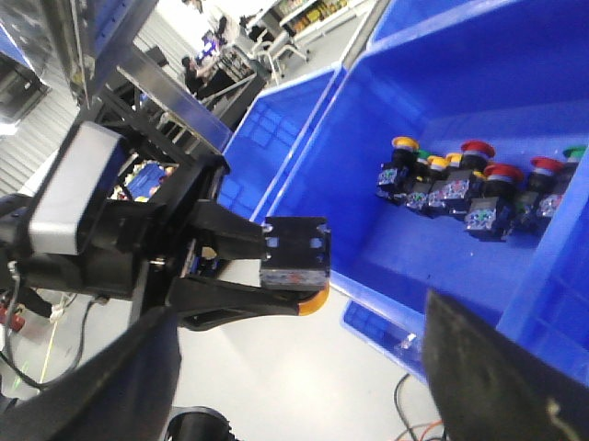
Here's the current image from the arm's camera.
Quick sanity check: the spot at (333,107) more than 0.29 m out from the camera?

Yes.

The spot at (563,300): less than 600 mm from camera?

Yes.

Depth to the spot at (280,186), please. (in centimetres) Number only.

68.9

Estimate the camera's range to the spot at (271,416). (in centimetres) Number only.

126.8

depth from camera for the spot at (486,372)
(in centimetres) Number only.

8.2

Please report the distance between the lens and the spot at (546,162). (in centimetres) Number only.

45.7

